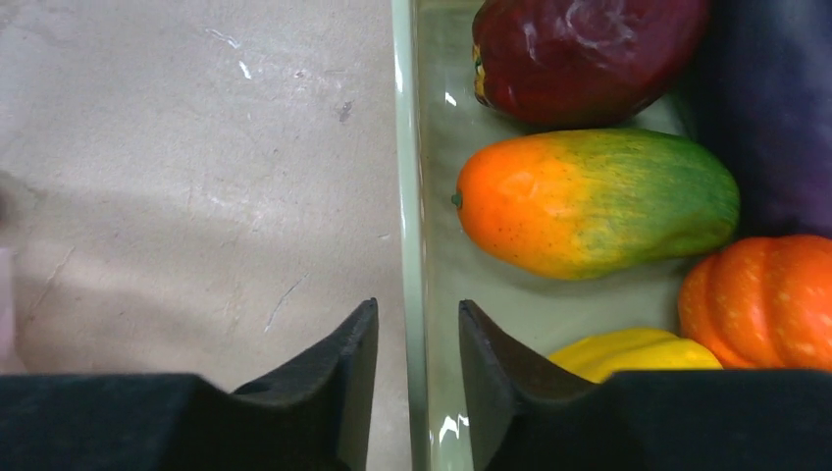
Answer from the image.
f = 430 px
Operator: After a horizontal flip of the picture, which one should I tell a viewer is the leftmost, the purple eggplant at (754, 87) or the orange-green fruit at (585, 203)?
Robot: the purple eggplant
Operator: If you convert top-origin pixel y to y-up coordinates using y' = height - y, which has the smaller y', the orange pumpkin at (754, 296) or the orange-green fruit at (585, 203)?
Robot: the orange pumpkin
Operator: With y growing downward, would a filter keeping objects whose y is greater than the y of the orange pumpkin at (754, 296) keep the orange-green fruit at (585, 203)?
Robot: no
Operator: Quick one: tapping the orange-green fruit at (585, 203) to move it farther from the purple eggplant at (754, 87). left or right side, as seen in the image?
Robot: right
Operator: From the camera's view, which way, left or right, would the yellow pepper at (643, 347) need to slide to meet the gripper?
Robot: left
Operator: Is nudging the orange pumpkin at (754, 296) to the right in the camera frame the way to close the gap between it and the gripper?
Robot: no
